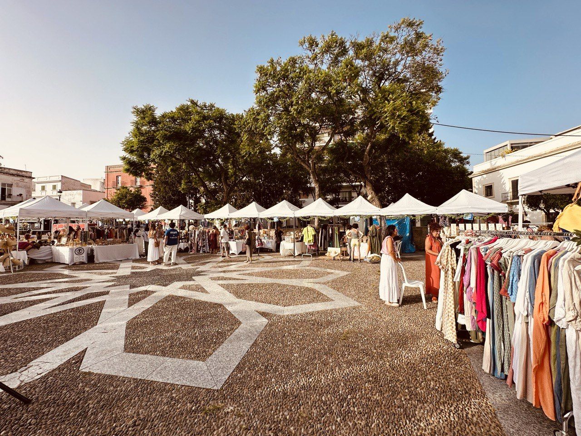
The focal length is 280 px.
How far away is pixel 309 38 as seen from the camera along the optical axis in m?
17.1

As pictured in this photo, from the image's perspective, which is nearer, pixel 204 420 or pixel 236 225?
pixel 204 420

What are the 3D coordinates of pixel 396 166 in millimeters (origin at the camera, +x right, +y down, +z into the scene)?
(10369, -5017, 27391)

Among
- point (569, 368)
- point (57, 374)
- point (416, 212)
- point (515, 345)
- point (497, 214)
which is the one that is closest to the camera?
point (569, 368)

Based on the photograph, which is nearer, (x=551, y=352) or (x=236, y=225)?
(x=551, y=352)

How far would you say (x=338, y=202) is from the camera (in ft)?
106

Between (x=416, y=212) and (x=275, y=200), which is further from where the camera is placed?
(x=275, y=200)

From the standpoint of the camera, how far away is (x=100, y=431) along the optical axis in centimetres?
228

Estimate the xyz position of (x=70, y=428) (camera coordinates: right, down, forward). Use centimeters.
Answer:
(-183, 174, 231)

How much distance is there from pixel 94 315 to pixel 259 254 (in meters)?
10.8

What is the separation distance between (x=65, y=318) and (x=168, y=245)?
6.33m

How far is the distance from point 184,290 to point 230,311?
88.9 inches

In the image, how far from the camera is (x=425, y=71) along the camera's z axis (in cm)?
1736

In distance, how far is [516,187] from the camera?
24266 mm

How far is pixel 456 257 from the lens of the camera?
12.8ft

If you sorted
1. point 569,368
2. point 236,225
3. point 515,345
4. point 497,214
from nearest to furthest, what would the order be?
point 569,368 < point 515,345 < point 497,214 < point 236,225

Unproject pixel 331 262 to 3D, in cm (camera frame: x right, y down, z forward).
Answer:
(178, 194, 1207)

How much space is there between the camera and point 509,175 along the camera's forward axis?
25.3m

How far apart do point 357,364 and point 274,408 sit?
1.23 meters

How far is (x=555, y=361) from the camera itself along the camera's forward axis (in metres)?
2.18

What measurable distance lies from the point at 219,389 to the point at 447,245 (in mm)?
3373

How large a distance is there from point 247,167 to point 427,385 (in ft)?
79.6

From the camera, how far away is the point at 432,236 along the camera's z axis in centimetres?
608
